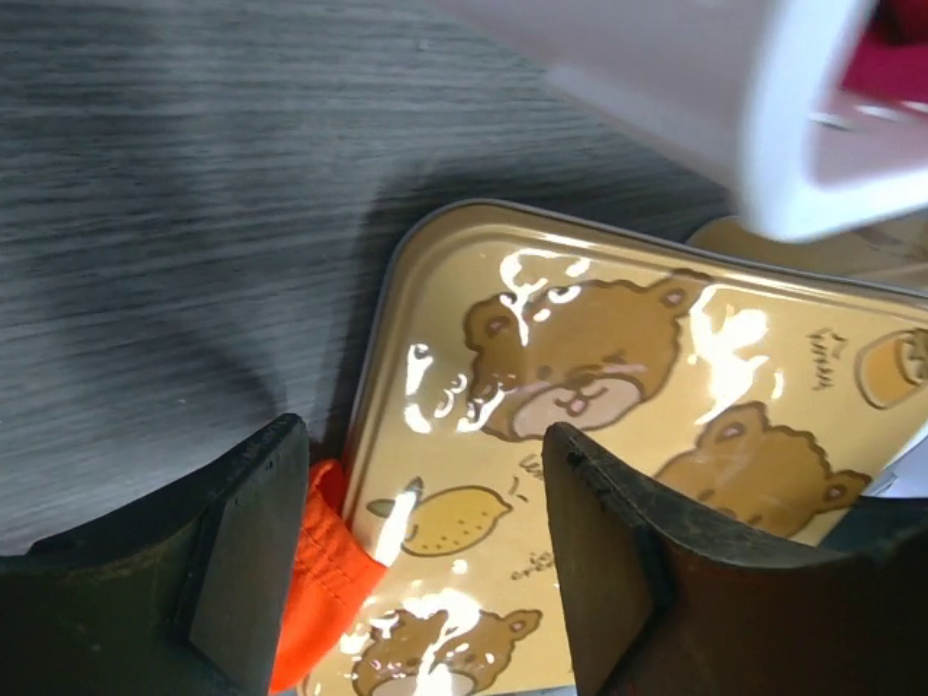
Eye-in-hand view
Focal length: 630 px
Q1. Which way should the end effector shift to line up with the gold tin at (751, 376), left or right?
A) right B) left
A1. A

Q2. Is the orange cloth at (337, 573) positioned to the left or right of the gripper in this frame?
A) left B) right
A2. A

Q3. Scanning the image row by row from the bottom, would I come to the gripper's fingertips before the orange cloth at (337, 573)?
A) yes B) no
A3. B

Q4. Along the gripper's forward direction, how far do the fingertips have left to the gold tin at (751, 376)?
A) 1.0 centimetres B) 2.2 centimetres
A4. B

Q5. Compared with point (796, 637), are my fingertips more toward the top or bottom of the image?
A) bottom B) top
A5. B

